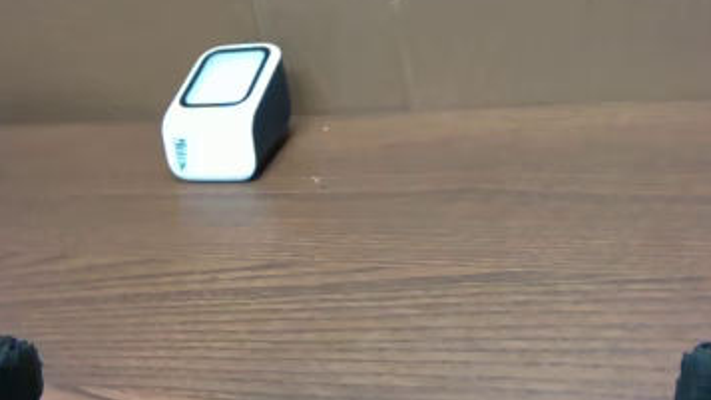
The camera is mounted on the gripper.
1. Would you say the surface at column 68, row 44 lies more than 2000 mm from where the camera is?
No.
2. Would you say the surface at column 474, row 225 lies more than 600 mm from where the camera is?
No.
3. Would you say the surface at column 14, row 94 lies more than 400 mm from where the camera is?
Yes.
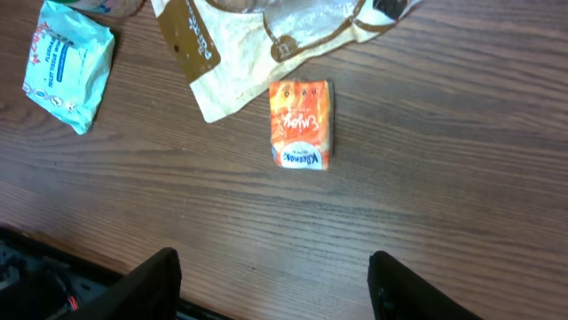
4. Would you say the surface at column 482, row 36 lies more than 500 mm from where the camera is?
No.
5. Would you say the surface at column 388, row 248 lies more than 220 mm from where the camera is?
Yes.
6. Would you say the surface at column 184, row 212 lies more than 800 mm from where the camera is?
No.
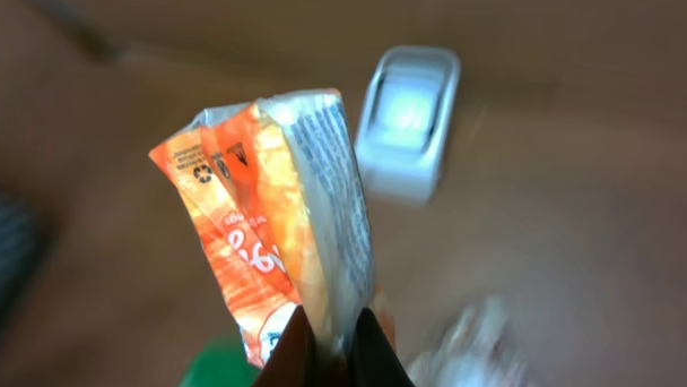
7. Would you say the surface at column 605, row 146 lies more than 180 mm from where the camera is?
Yes.
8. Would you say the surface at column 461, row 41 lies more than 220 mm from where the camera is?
Yes.
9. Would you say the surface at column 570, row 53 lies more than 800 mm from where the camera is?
No.
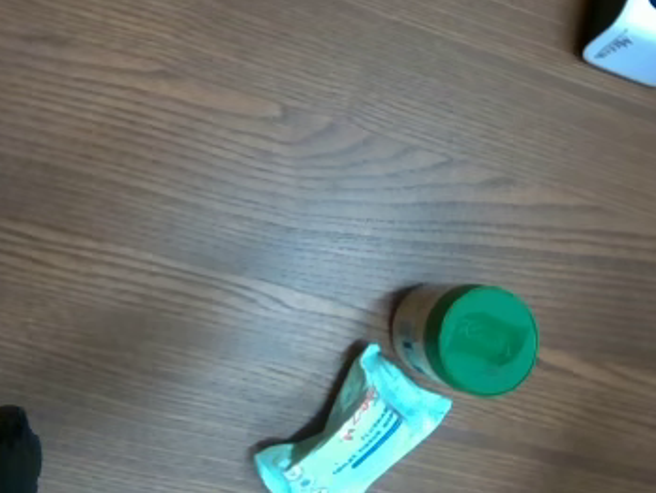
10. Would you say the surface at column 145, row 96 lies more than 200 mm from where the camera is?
Yes.
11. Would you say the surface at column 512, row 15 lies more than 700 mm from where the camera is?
No.
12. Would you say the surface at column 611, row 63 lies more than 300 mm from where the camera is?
Yes.
